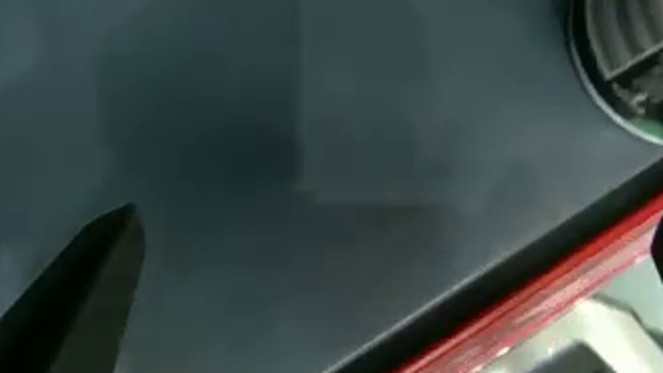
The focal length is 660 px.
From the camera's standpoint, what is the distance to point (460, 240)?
177 millimetres

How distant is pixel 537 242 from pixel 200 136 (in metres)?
0.10

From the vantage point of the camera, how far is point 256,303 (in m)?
0.17

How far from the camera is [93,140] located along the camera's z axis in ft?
0.58

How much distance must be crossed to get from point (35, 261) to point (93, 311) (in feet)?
0.25

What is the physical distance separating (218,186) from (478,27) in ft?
0.28

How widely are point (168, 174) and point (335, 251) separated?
48mm

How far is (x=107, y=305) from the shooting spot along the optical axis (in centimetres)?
11.0

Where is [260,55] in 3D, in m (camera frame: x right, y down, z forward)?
(-0.018, -0.034, 0.183)

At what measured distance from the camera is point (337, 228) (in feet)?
0.58

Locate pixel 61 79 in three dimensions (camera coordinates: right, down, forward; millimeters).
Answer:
(-70, -27, 179)

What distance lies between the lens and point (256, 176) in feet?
0.58

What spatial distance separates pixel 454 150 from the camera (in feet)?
0.60

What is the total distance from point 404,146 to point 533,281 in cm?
5.2

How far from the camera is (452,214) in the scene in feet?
0.59

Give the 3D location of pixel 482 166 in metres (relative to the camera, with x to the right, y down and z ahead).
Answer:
(0.041, -0.005, 0.181)

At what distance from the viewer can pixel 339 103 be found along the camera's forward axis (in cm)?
18.2

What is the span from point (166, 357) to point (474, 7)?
4.96 inches
